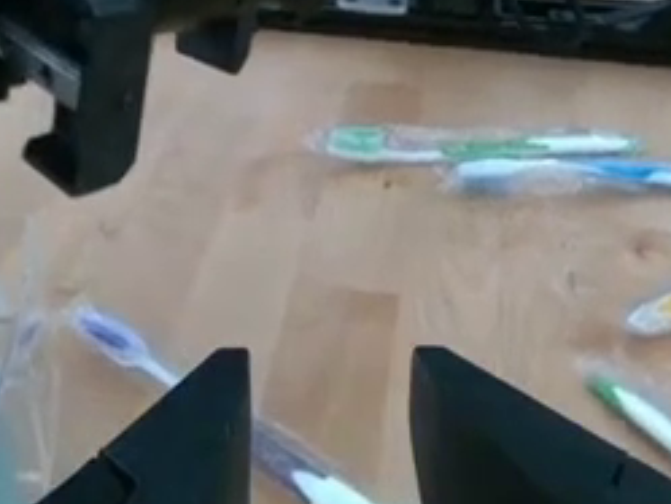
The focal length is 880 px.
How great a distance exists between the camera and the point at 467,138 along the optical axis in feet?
1.694

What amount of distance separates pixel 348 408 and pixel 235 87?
276 millimetres

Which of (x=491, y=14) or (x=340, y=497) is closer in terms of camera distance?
(x=340, y=497)

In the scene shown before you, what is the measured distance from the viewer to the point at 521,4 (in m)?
0.636

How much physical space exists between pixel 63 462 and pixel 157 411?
251mm

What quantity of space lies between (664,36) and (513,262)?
28.3cm

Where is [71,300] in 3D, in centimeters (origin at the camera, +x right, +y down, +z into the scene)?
(-11.9, 2.2, 38.4)

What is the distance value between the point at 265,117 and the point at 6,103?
16.1 centimetres

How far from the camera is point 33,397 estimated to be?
33.5 cm

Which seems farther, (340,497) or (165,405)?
(340,497)

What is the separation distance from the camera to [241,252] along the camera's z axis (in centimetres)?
42.0

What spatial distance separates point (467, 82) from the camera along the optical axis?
57.8cm

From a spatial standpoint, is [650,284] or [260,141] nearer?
[650,284]

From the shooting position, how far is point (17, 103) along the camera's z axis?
0.523 meters

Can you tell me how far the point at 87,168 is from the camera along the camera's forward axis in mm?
216

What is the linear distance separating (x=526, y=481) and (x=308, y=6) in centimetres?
31.1

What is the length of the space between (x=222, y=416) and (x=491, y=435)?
2.5 cm

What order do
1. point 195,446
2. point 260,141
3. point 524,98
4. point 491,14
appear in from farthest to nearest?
point 491,14 > point 524,98 > point 260,141 > point 195,446

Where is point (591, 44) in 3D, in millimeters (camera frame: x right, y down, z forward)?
(174, -143, 617)

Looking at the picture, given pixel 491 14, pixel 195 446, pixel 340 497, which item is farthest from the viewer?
pixel 491 14

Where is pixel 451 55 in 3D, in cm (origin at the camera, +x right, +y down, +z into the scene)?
(7.8, -13.6, 61.2)

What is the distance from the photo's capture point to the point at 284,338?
37.5 centimetres

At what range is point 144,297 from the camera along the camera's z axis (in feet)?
1.277
